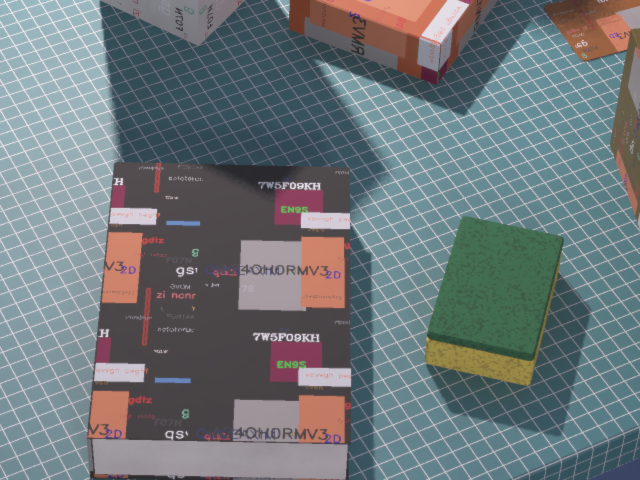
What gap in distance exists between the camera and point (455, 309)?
3.681ft

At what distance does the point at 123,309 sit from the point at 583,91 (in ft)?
1.093

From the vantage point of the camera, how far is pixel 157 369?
1081 millimetres

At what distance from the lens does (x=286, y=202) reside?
116.1 cm

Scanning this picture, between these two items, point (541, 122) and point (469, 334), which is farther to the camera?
point (541, 122)

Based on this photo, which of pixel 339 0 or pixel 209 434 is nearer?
pixel 209 434

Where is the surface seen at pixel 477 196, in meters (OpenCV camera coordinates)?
(0.089, -0.025, 1.215)

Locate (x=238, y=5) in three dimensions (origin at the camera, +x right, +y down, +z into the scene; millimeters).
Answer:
(-50, -144, 1316)

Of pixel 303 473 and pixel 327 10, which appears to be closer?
pixel 303 473

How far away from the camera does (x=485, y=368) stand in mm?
1119

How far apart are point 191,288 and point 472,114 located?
0.234m

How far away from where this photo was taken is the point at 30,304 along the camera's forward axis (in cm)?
115.2

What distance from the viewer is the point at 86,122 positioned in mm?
1246

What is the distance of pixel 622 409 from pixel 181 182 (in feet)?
0.878

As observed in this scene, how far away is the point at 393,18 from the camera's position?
4.154ft

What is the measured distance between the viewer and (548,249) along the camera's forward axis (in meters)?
1.153

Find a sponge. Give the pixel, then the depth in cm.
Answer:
(494, 300), 112.7 cm

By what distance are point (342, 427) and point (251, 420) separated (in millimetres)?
45
